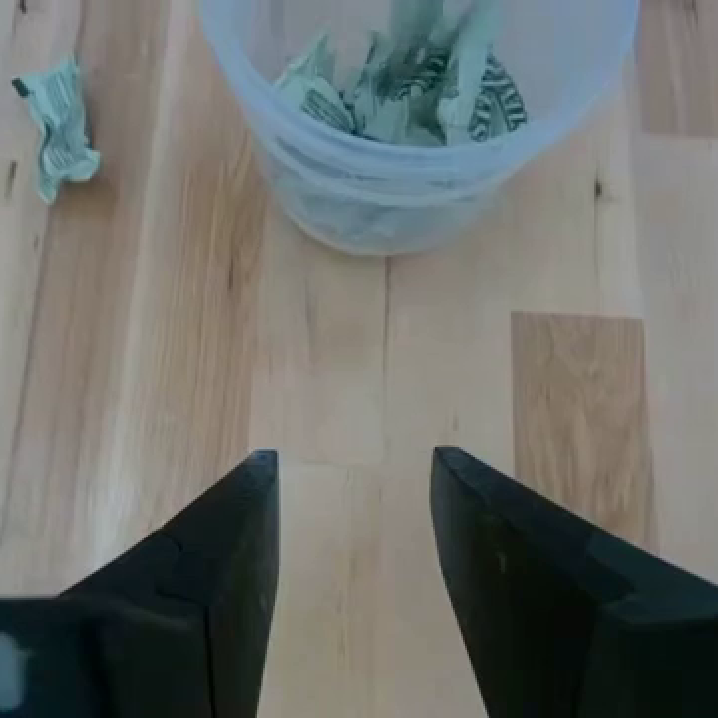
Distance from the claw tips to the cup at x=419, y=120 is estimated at 4.5in.
